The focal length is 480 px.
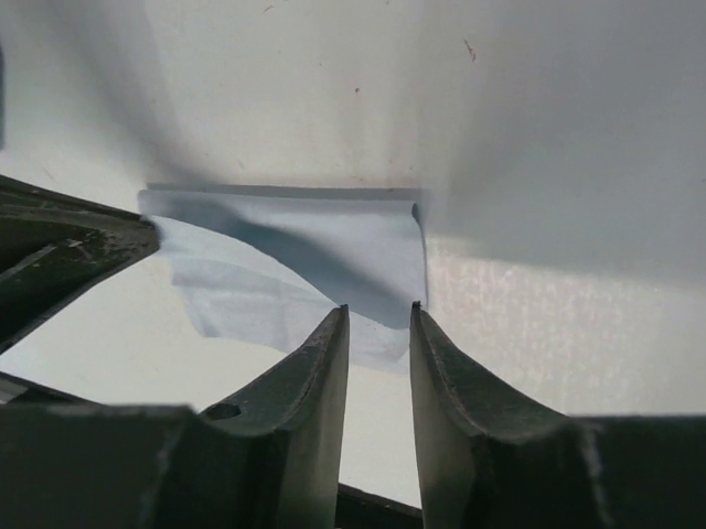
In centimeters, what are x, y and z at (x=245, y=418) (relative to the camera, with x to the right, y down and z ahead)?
(-1.6, 2.3, 7.1)

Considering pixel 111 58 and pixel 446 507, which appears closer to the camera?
pixel 446 507

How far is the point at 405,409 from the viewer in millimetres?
211

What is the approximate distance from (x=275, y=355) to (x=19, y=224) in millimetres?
118

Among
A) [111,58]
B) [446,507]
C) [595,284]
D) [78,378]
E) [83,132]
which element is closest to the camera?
[446,507]

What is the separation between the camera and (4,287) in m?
0.168

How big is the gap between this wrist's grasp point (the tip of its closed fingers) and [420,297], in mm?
41

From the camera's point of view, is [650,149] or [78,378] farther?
[78,378]

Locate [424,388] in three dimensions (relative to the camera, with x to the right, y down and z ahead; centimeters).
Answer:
(1.6, 2.8, 10.7)

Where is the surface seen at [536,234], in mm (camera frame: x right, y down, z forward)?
(59, -10, 149)

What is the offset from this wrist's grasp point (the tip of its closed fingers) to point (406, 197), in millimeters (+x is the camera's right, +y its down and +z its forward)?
(11, -40, 17)

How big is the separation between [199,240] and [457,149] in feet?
0.395

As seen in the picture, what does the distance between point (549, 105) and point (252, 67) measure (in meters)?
0.104

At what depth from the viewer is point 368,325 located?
0.654 ft

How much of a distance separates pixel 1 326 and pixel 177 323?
0.320 ft

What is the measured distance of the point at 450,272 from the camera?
170 mm

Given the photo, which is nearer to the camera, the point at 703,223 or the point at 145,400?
the point at 703,223

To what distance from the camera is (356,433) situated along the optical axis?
0.234 metres

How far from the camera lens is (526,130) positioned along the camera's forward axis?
0.137m

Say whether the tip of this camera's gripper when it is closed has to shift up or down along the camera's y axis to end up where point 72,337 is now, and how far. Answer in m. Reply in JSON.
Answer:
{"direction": "down", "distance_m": 0.032}

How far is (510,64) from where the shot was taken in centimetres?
13.2

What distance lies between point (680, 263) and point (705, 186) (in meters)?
0.024

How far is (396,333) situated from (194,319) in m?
0.115

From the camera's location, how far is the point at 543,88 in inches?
5.13

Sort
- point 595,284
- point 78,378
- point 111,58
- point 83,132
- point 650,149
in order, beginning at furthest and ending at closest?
1. point 78,378
2. point 83,132
3. point 111,58
4. point 595,284
5. point 650,149

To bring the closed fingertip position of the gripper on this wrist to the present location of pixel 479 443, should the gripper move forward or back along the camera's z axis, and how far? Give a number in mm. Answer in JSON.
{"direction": "back", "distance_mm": 100}

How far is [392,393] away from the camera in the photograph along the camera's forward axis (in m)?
0.211
